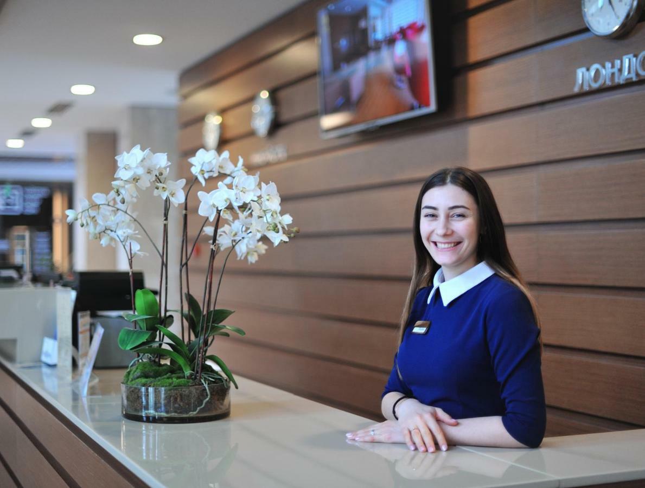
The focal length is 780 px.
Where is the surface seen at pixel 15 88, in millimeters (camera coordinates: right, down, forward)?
(-2650, -1346, 6770)

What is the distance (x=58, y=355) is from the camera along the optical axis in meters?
2.81

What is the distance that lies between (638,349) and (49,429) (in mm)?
1818

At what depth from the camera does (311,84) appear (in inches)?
177

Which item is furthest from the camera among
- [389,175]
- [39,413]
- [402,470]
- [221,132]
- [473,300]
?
[221,132]

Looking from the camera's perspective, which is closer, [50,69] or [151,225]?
[50,69]

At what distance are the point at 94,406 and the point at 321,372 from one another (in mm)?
2356

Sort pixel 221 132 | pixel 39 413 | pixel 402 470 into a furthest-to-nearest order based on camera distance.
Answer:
pixel 221 132, pixel 39 413, pixel 402 470

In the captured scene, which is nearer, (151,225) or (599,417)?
(599,417)

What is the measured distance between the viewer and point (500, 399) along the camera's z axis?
1.75 m

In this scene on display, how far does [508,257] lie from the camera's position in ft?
5.94

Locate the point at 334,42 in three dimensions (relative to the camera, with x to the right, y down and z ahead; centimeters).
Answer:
(6, -101, 392)

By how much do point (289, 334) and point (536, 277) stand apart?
2.13 m

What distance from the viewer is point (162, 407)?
1886 mm

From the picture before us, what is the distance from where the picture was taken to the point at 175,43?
210 inches

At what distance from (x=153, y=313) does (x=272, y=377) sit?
3011 millimetres

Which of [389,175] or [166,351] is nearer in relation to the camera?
[166,351]

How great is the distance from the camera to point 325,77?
404 centimetres

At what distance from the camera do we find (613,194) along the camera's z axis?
2.58m

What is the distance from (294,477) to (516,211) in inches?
73.8

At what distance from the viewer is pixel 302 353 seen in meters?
4.63

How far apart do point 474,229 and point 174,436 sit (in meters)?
0.82

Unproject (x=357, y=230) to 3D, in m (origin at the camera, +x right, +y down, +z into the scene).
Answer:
(0.18, -0.07, 4.07)
